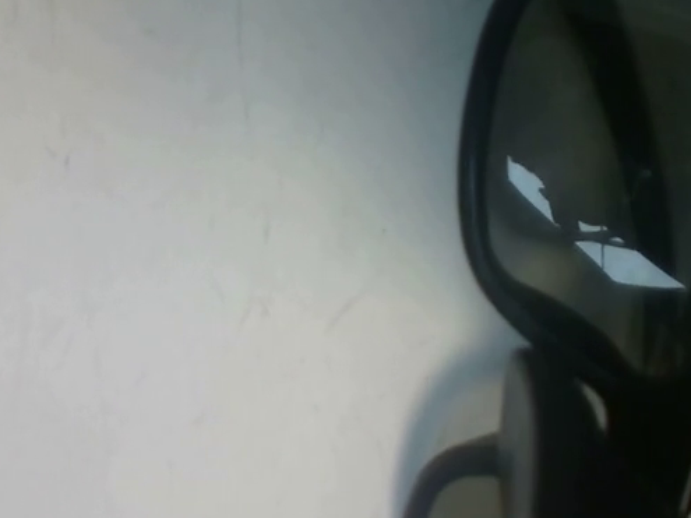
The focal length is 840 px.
1. Which is the more distant of the spot at <151, 349> and the spot at <536, 503>?
spot at <151, 349>
2. Give me the range from the camera to the spot at <92, 409>. (Unit: m) Digits only.
0.142
3. Give me the range from the camera to the spot at <148, 367>. (Unit: m) Digits only.
0.139
4. Determine whether the spot at <177, 377> is located at a distance greater than 0.22 m from the camera.
no
5. Judging from the image, how far is the spot at <536, 503> from the spot at <92, 409> in m? Digits only.
0.085
6. Can you tell how far the spot at <480, 432> is from the camera in m? Digits only.
0.149
7. how far apart the spot at <148, 367> and the spot at <480, 432>
(Unit: m) Digits only.
0.059
